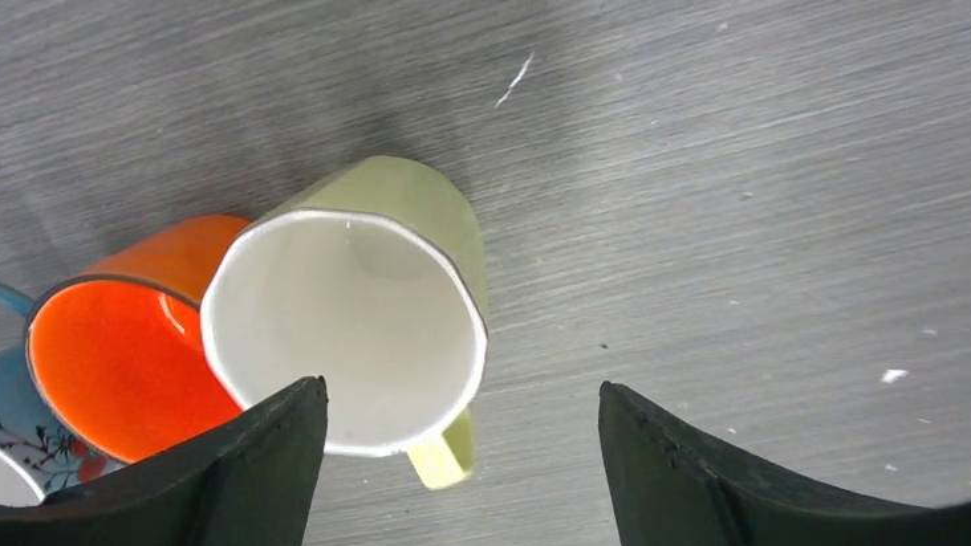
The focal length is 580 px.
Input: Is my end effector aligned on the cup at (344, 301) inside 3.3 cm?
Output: no
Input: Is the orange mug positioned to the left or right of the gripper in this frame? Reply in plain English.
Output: Relative to the gripper, the orange mug is on the left.
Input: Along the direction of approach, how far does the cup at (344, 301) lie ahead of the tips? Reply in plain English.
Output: The cup at (344, 301) lies ahead of the gripper tips, along the gripper axis, by 7.7 cm.
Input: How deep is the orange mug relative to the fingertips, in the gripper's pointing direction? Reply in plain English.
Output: Along where the gripper points, the separation between its tips and the orange mug is 5.3 cm.
